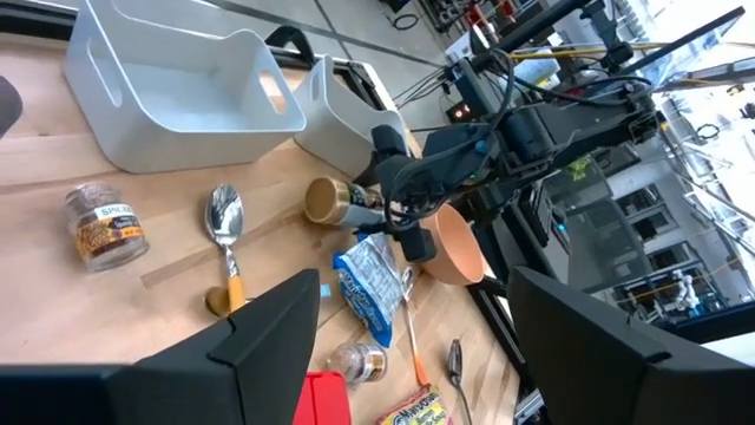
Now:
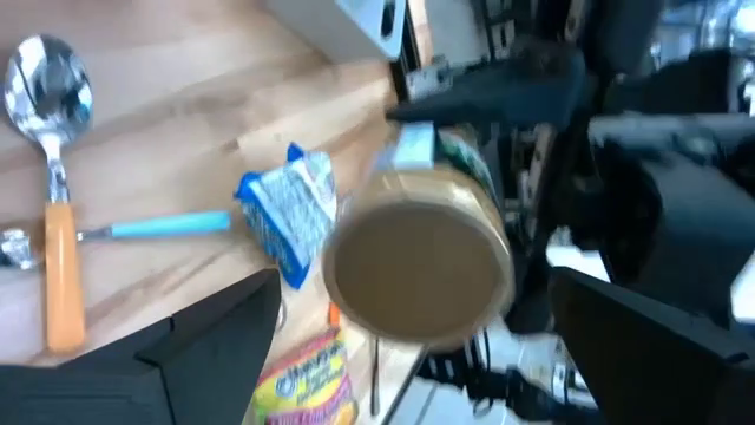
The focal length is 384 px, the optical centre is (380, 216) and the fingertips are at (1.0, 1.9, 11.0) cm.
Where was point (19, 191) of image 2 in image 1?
[212, 273]
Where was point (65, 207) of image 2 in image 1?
[237, 279]
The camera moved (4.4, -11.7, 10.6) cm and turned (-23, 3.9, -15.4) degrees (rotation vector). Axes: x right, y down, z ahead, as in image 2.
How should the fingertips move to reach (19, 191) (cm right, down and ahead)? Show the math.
In image 1: (212, 273)
Lens distortion: small
Corrected for the turn = (212, 273) rotated by (23, -3.9, 15.4) degrees = (183, 62)
Parallax in x = 183 - 19 = 164 px
Pixels from centre = 183 - 380 = -197 px
Depth = (focal length · move right - pixels from centre · move ahead) / parallax = (384 · 4.4 - (-197) · 10.6) / 164 = (1689.6 - (-2088.2)) / 164 = 3777.8 / 164 = 23.0 cm
Right of the camera ≈ -22.0 cm
Down from the camera ≈ -1.5 cm
Offset = (right, down, depth) - fingertips = (-22.0, -1.5, 23.0) - (1.0, 1.9, 11.0) = (-23.0, -3.4, 12.0) cm
Is that point where the fingertips would close? no
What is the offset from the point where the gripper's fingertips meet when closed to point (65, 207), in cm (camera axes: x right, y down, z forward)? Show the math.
In image 1: (237, 279)
Lens distortion: small
Corrected for the turn = (237, 279) rotated by (23, -3.9, 15.4) degrees = (210, 76)
Parallax in x = 210 - 65 = 145 px
Pixels from centre = 210 - 380 = -170 px
Depth = (focal length · move right - pixels from centre · move ahead) / parallax = (384 · 4.4 - (-170) · 10.6) / 145 = (1689.6 - (-1802)) / 145 = 3491.6 / 145 = 24.1 cm
Right of the camera ≈ -20.1 cm
Down from the camera ≈ -0.6 cm
Offset = (right, down, depth) - fingertips = (-20.1, -0.6, 24.1) - (1.0, 1.9, 11.0) = (-21.1, -2.5, 13.1) cm
Is that point where the fingertips would close? no
